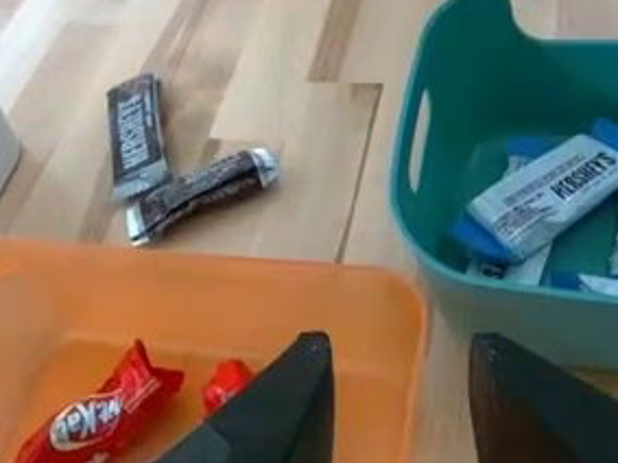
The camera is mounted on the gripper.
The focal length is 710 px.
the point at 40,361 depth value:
30.7 centimetres.
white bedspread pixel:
Not found.
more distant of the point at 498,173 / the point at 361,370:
The point at 498,173.
